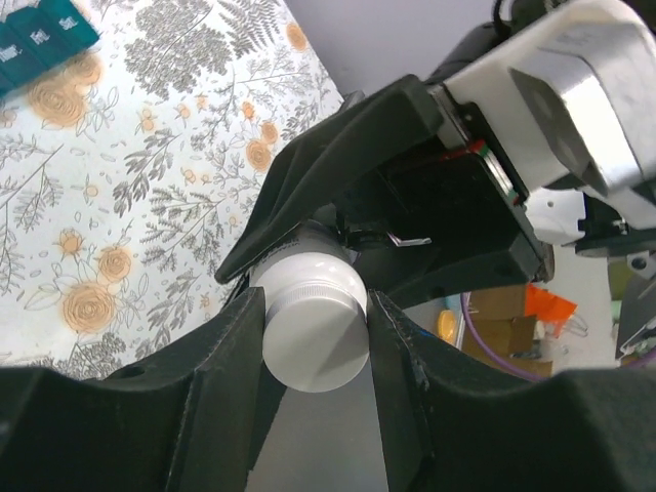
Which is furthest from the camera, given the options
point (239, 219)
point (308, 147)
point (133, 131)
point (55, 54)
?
point (239, 219)

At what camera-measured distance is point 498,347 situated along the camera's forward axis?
2077 millimetres

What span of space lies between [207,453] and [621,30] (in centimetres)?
13.9

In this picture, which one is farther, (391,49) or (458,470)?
(391,49)

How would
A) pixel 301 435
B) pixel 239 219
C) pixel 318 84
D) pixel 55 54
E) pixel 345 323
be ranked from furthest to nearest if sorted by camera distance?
1. pixel 318 84
2. pixel 301 435
3. pixel 239 219
4. pixel 55 54
5. pixel 345 323

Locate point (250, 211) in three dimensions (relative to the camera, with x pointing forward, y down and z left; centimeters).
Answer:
(47.1, -4.5, 8.1)

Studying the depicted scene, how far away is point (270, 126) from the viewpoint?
515mm

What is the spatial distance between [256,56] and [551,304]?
2201mm

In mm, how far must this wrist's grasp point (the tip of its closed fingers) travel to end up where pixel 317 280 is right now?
7

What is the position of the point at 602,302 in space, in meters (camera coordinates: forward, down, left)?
(2.310, 0.309, -1.640)

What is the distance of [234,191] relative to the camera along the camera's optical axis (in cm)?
45.7

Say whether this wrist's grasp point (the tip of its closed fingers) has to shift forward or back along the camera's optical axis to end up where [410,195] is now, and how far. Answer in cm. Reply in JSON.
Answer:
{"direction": "forward", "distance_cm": 3.9}

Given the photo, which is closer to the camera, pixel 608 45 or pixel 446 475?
pixel 446 475

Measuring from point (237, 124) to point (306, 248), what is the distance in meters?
0.35

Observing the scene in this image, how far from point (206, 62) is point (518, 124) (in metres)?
0.40

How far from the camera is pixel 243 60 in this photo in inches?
19.39

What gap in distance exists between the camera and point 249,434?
122mm

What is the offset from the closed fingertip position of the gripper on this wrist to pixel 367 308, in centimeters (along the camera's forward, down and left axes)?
(0.2, 0.4, -1.9)

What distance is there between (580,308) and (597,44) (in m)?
2.67

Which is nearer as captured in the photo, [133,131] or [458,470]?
[458,470]

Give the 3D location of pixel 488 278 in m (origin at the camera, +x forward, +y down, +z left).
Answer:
(0.173, 0.012, -0.073)

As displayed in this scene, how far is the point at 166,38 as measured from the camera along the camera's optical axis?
41.1cm

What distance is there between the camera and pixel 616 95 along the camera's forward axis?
0.10 m

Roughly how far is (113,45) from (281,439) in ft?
1.46

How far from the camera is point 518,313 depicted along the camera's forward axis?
85.77 inches

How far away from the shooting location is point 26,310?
0.953ft

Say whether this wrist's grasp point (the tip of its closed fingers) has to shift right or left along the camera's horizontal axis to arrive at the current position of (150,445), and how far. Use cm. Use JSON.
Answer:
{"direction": "left", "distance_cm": 2.3}
